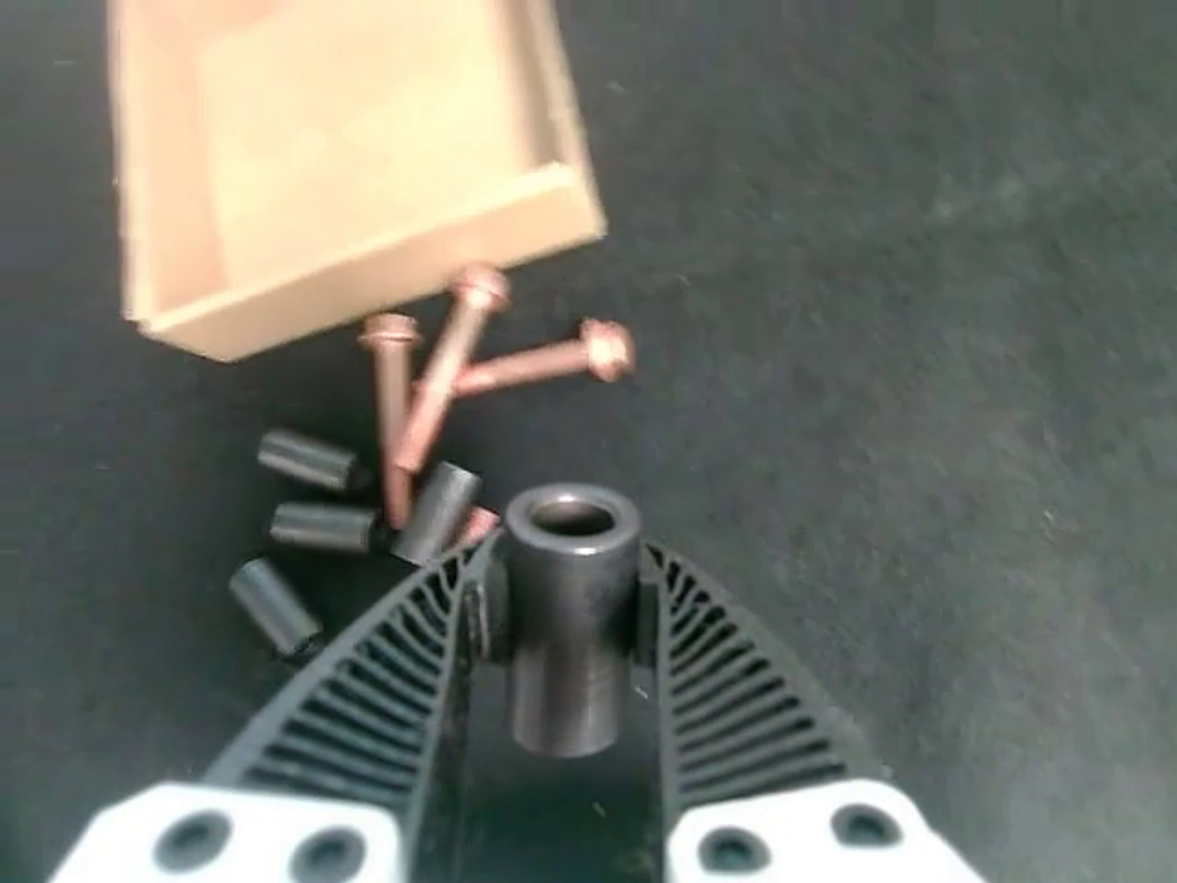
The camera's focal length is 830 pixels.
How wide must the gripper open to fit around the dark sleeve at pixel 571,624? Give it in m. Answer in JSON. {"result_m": 0.019}
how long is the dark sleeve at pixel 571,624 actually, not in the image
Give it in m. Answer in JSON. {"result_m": 0.044}
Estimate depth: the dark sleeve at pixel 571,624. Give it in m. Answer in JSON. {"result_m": 0.125}
